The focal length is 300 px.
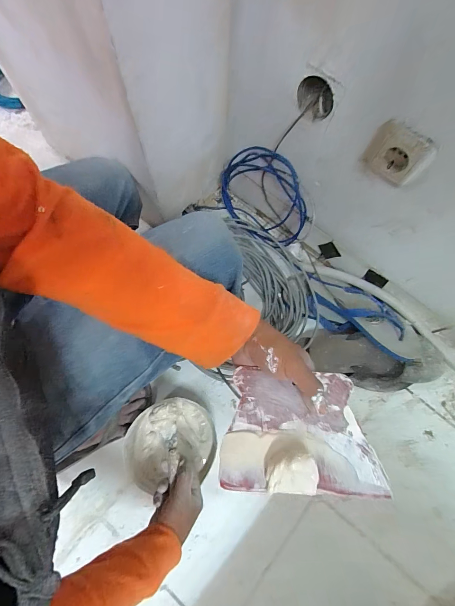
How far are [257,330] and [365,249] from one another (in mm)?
413

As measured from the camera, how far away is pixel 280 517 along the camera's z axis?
580 millimetres

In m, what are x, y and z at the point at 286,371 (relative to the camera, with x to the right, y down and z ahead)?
(0.064, 0.075, 0.323)

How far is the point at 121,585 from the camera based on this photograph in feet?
1.21

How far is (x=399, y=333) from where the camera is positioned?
63.6cm

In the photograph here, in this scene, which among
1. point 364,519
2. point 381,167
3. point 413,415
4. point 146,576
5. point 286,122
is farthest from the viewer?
point 413,415

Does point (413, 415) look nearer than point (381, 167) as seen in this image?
No

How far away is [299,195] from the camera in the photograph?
25.05 inches

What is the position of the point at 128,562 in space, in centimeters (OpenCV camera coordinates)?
(-13.2, 34.4, 39.6)

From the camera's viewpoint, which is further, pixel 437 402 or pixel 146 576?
pixel 437 402

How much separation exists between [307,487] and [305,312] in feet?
1.54

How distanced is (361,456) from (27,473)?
0.970 ft

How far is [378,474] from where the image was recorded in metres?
0.30

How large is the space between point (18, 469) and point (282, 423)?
23.0cm

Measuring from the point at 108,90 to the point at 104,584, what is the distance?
69.8cm

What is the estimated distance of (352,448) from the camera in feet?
1.02

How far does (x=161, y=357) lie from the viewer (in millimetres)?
358

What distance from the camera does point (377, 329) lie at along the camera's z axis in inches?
25.29

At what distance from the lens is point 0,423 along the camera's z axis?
0.642 feet

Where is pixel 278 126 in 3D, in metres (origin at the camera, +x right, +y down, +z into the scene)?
(0.093, -0.321, 0.542)

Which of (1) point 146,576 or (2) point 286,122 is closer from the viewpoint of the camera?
(1) point 146,576

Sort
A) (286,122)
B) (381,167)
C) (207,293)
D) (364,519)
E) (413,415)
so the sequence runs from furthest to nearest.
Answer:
(413,415) > (364,519) > (286,122) > (381,167) > (207,293)

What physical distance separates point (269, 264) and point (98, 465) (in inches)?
22.19
